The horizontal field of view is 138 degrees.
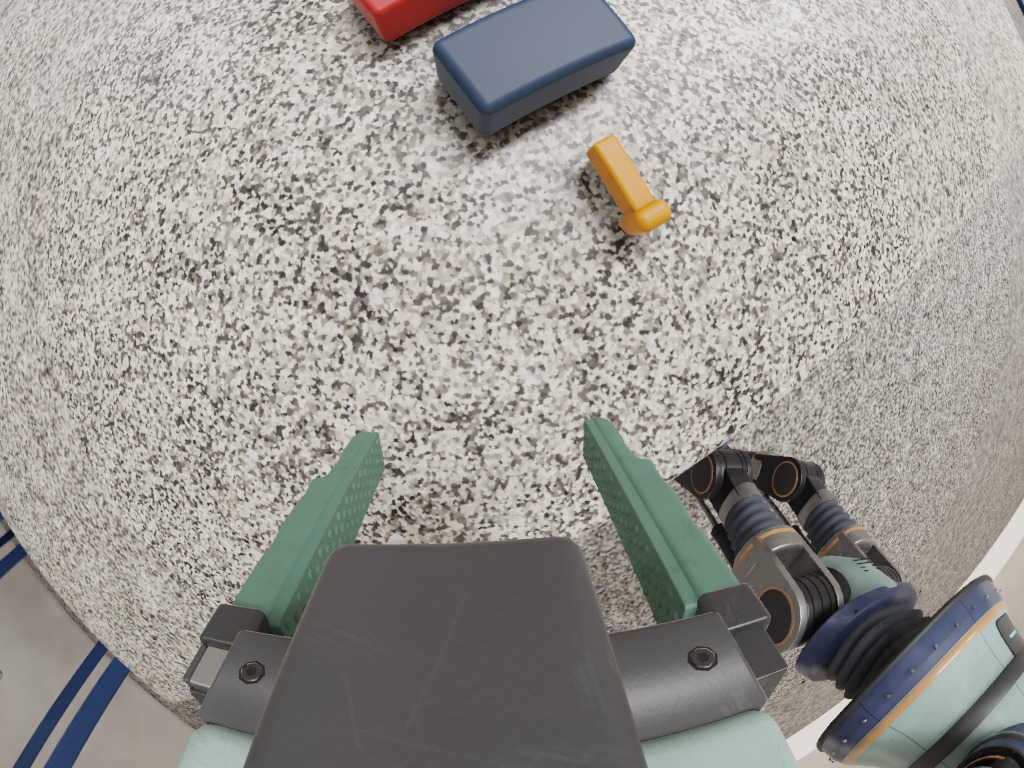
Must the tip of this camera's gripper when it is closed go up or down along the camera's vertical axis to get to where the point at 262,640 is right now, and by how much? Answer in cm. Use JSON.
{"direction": "down", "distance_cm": 1.8}

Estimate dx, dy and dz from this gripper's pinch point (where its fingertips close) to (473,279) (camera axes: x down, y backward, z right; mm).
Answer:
(-103, -149, -17)

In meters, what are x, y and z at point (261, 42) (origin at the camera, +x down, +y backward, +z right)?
(-0.297, -0.238, -0.218)

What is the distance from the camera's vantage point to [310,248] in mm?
297

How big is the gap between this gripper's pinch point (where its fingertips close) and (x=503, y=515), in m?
0.227

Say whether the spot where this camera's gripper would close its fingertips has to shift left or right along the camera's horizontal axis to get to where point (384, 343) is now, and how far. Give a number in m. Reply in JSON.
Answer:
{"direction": "left", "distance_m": 0.088}

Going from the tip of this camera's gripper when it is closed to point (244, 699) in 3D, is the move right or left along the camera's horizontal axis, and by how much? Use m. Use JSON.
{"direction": "left", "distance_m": 0.027}

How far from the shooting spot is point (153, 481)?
338 mm

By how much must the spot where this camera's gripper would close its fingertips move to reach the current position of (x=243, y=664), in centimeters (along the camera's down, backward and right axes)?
(1.9, 12.0, -3.0)

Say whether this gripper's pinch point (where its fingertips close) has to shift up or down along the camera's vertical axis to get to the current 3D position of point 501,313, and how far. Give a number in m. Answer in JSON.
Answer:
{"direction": "up", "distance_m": 0.078}

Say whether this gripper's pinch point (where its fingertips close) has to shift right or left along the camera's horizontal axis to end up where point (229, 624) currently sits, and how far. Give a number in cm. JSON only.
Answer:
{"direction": "left", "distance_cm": 4.4}

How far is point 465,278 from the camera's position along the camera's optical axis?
1.031ft

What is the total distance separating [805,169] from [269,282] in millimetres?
495

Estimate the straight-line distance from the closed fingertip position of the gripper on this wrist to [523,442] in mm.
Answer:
191

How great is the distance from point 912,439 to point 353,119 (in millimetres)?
2521

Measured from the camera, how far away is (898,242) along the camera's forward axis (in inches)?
12.97

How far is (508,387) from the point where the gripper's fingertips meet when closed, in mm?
175

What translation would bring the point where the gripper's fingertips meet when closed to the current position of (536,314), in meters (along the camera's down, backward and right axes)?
(-0.078, -0.160, 0.031)

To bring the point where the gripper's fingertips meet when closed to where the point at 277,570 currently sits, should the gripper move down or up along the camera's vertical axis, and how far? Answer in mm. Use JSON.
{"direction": "down", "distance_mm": 19}

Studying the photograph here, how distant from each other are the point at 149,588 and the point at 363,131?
61.2cm
